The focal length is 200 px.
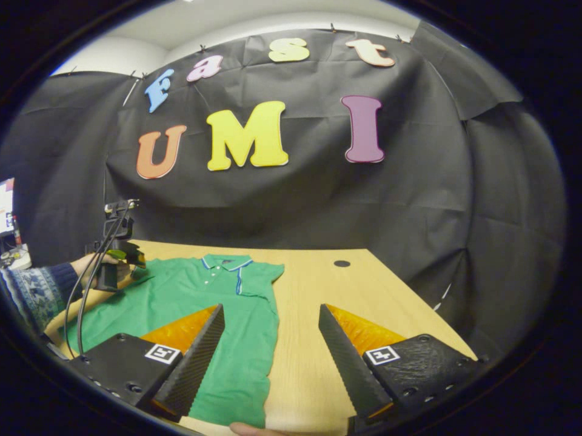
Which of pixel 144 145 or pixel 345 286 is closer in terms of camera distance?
pixel 345 286

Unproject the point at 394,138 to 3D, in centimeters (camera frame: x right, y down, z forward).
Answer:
(39.4, -33.5, 59.4)

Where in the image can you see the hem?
(235, 405)

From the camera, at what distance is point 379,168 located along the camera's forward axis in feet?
2.110

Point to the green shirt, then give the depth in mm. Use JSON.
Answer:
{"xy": [240, 331], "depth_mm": 280}

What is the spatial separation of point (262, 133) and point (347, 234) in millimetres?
557

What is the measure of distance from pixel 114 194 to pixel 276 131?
971mm

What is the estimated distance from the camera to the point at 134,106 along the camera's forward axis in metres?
0.721

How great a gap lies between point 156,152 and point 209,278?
0.771 m

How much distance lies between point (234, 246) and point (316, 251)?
1.140 ft

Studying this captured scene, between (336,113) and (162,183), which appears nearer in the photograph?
(336,113)

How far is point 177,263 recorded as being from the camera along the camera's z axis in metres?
0.533

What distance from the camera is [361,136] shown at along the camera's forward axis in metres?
0.618

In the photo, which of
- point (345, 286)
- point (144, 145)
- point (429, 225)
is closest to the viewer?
point (345, 286)

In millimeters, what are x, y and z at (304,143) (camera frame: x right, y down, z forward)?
(53, -312, 670)

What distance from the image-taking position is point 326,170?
682mm

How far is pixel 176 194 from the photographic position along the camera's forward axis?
2.471 feet

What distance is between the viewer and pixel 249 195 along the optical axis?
28.74 inches

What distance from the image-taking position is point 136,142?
734mm
